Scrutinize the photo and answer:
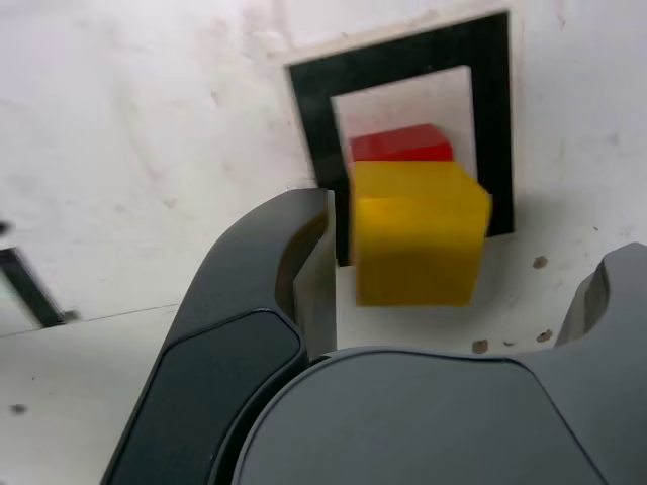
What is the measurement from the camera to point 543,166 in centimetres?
18.6

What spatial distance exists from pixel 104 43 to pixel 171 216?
82 mm

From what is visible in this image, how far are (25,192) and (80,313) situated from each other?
78 mm

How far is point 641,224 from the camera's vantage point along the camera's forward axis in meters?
0.199

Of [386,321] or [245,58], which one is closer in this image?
[245,58]

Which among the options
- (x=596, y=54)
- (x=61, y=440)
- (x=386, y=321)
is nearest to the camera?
(x=596, y=54)

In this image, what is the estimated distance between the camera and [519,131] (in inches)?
7.05

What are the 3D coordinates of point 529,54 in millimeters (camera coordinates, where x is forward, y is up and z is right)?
(164, 79, 88)

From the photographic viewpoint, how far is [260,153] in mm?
187

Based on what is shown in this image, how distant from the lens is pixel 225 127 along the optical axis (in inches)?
7.17

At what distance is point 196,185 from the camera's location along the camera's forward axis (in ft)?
0.642

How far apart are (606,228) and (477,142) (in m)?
0.085

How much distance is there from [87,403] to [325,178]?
0.233 meters

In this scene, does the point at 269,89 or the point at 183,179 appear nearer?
the point at 269,89

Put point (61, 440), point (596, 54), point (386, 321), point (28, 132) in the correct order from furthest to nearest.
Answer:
point (61, 440)
point (386, 321)
point (28, 132)
point (596, 54)

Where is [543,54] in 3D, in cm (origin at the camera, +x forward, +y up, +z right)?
(16.4, 7.9, 9.4)

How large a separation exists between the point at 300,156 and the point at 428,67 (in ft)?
0.223

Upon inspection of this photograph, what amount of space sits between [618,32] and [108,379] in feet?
1.091

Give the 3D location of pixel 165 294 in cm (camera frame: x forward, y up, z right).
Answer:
(22.8, -3.0, -9.0)

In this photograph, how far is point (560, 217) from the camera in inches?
7.80

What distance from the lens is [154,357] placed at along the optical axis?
25.1 centimetres

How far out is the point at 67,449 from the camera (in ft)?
0.973

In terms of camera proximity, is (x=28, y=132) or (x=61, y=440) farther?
(x=61, y=440)
